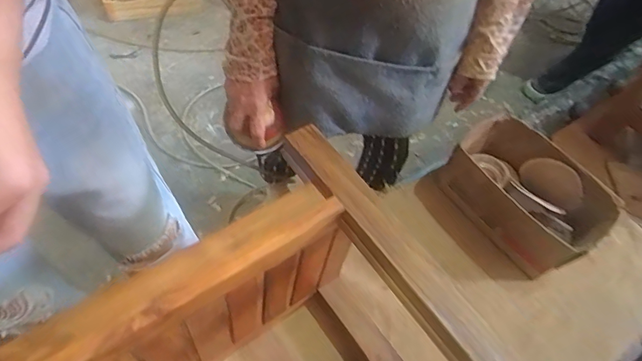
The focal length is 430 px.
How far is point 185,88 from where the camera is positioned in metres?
1.561

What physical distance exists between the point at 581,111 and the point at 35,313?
1286 millimetres

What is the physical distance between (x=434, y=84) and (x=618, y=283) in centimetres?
58.0

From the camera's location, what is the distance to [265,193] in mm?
1278

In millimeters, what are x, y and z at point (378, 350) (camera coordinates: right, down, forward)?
(91, 266, 668)

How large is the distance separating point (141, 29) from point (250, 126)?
1.299 metres

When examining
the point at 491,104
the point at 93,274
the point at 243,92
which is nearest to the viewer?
the point at 243,92

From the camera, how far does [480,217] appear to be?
84.0 centimetres

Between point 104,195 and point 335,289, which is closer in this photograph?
point 104,195

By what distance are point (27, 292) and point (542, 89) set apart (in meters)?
1.787

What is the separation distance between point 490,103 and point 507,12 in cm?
117.8

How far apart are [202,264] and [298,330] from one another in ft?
1.069

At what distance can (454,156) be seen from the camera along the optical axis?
2.767 ft

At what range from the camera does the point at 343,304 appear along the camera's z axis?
69.9cm

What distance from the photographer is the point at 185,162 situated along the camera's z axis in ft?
4.354

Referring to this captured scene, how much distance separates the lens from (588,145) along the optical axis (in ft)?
3.568

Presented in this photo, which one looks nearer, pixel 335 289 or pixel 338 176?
pixel 338 176

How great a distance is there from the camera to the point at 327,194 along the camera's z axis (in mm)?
511

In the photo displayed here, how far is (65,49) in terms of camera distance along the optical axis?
42.8cm

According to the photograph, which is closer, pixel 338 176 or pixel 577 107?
pixel 338 176

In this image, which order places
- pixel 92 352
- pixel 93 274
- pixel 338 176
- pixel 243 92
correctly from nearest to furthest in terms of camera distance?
1. pixel 92 352
2. pixel 338 176
3. pixel 243 92
4. pixel 93 274

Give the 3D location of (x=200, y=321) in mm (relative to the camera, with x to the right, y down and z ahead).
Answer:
(-135, 157, 476)

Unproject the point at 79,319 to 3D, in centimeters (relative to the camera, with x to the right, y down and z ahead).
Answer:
(-22.6, 13.0, 39.9)
